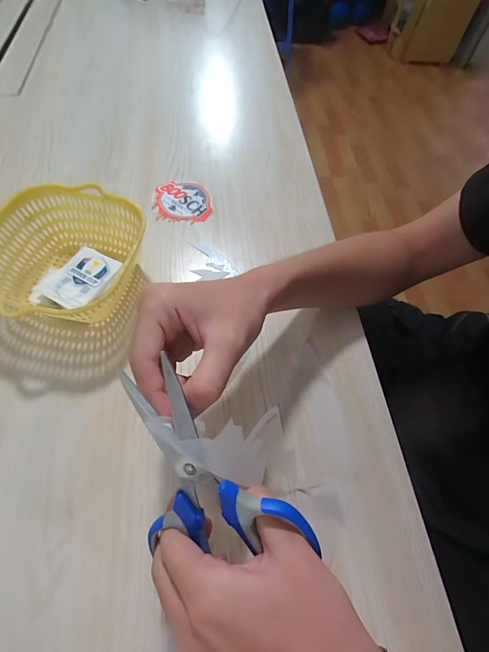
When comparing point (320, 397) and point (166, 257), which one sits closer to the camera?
point (320, 397)

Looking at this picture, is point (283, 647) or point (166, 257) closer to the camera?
point (283, 647)

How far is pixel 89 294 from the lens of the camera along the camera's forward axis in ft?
1.199

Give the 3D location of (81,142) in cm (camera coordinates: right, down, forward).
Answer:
(-29.0, -32.8, 55.3)

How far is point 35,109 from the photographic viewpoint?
1.989 ft

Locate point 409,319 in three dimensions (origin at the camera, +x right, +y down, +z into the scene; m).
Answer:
(0.301, -0.011, 0.565)

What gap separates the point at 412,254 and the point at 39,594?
0.475 meters

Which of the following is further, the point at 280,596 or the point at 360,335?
the point at 360,335

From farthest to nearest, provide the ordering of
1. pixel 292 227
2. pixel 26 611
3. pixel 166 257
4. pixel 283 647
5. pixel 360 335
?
pixel 292 227 → pixel 166 257 → pixel 360 335 → pixel 26 611 → pixel 283 647

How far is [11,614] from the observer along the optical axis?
245 mm

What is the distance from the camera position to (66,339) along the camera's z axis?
36.1cm

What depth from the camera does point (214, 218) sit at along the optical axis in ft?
1.520

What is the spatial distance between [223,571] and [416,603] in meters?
0.207

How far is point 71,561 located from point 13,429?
0.447 feet

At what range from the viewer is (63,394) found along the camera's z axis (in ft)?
1.081

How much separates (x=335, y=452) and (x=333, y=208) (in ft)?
5.509

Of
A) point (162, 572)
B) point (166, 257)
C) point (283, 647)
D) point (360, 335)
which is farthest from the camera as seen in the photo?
point (166, 257)

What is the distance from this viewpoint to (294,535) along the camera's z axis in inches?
7.37

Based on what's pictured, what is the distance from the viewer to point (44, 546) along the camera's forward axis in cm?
26.9

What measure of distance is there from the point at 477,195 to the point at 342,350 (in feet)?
0.683

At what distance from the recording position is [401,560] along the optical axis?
0.921 ft

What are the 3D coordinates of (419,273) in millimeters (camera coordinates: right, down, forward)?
(201, -60, 356)

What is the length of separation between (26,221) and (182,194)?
21.2cm
